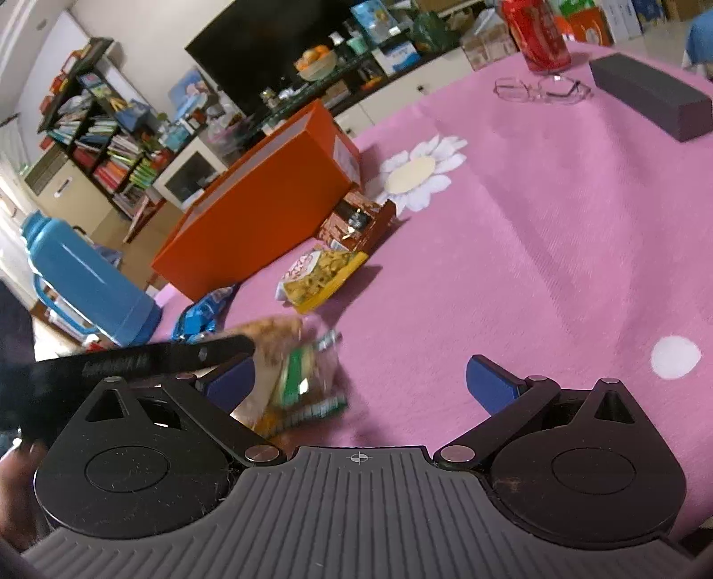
Distance of the surface at (563,465) from the lens? Answer in inches. Digits only. 1.9
Which of the blue thermos at (84,275) and the orange box at (267,209) is at the front, depth-wise? orange box
I want to know how far the orange box at (267,209) is from the blue thermos at (84,275). Answer in inches. Digits only. 17.9
Tell me how far into the scene the surface at (428,277) sits, measured from the camera. Answer in inches. Digits only. 8.8
Let me know the depth of the surface at (252,291). Answer in inches. Digits only. 14.8
Estimate the distance from the camera to the surface at (429,262). Answer in inches. Digits only. 9.2
The surface at (252,291) from the surface at (532,324), distance? Answer in inches. Digits only. 12.1
Please tell me the depth of the surface at (129,44) as seen from the camera. Answer in inches. Digits only. 58.1
